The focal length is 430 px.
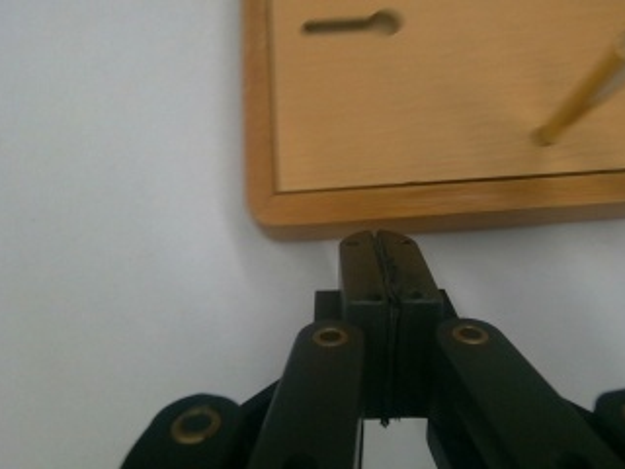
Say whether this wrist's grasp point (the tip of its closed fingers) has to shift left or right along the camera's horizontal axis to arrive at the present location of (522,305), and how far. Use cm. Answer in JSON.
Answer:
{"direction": "right", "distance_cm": 4.8}

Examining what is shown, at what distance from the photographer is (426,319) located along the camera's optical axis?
0.250ft

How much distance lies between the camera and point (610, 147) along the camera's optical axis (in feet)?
0.430

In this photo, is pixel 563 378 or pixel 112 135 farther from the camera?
pixel 112 135

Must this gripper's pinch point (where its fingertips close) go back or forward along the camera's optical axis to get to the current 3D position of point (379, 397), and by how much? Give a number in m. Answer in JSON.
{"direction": "back", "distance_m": 0.033}

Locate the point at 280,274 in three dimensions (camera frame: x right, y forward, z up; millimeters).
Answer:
(-10, 130, -12)

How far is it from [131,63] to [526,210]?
0.139 m

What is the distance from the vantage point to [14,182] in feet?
0.459

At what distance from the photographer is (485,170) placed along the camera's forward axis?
131mm

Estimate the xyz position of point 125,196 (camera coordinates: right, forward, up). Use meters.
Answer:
(-0.059, 0.138, 0.012)

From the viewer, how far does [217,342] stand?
125mm

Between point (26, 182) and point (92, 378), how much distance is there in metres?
0.066

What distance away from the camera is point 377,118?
138 mm

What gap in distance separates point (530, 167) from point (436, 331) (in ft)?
0.280

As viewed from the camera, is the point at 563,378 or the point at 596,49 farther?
the point at 596,49

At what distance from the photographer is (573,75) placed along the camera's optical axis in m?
0.140

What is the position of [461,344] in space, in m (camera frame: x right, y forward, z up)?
(0.025, 0.068, -0.018)

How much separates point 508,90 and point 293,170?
7.8 cm

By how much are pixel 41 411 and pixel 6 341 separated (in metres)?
0.023

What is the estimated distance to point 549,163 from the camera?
5.15 inches

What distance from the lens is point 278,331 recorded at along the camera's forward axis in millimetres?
126

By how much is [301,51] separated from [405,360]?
111 millimetres

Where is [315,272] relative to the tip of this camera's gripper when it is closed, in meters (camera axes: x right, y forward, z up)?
(-0.015, 0.018, -0.003)

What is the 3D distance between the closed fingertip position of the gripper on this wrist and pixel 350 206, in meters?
0.024
